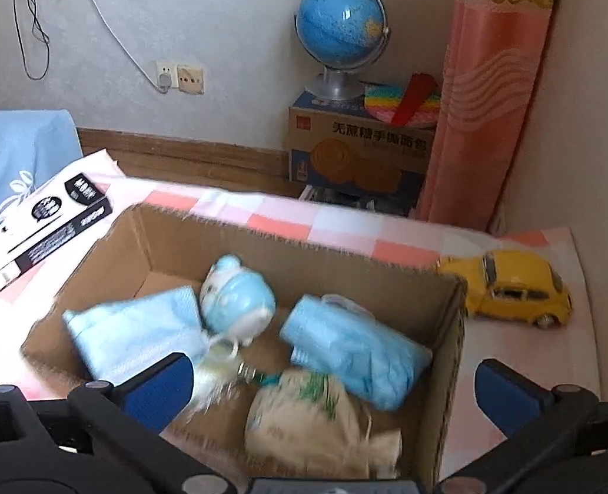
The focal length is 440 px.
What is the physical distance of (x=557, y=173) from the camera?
1.547 feet

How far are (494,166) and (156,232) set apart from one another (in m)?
0.618

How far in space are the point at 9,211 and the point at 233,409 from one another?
28.03 inches

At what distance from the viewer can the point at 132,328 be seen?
22.9 centimetres

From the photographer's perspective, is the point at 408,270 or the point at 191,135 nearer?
the point at 408,270

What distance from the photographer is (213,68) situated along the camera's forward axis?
119.8cm

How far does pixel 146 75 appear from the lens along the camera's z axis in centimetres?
128.0

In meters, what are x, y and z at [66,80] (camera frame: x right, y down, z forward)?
(-0.883, -0.613, 1.363)

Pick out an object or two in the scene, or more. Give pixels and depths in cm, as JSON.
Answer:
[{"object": "cardboard box", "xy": [445, 361], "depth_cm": 22.2}, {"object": "blue plush toy", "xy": [236, 299], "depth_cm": 26.5}, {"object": "folded blue face mask", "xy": [357, 352], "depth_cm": 24.3}, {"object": "globe", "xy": [342, 26], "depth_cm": 82.9}, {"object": "yellow toy car", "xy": [513, 285], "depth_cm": 28.4}, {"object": "beige bag", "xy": [313, 423], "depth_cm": 22.1}]

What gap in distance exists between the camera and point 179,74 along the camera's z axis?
1247mm

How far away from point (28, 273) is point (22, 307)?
1.64 inches

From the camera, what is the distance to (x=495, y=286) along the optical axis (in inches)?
11.34

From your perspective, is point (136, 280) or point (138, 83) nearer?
point (136, 280)

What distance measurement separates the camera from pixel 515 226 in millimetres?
633

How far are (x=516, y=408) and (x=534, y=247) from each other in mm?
336

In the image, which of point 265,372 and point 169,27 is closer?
point 265,372

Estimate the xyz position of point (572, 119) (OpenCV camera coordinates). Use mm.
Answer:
(315, -155, 433)

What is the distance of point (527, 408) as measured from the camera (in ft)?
0.290
